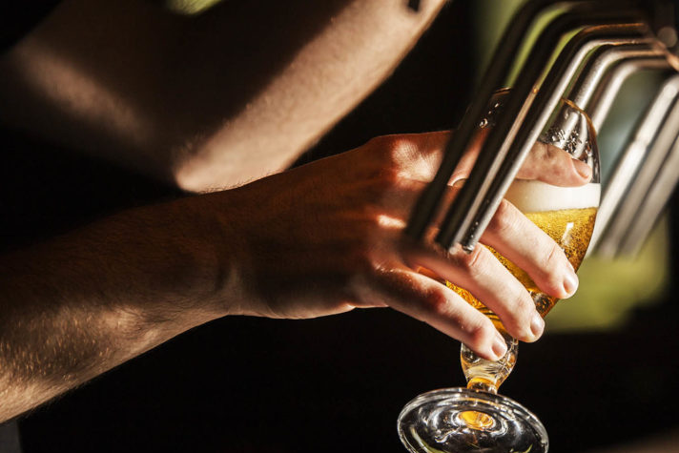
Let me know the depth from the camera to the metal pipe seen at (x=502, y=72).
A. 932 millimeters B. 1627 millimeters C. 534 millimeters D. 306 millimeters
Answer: C. 534 millimeters
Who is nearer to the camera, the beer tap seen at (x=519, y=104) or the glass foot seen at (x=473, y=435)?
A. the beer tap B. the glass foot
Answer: A. the beer tap
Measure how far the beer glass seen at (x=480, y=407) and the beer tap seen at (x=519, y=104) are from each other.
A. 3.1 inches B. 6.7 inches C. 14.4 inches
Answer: B. 6.7 inches
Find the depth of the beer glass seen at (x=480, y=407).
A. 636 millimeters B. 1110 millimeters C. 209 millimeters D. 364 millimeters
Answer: A. 636 millimeters
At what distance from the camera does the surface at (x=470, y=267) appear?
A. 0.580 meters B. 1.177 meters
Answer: A. 0.580 meters
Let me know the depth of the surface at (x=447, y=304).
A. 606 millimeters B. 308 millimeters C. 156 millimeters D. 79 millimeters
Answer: A. 606 millimeters
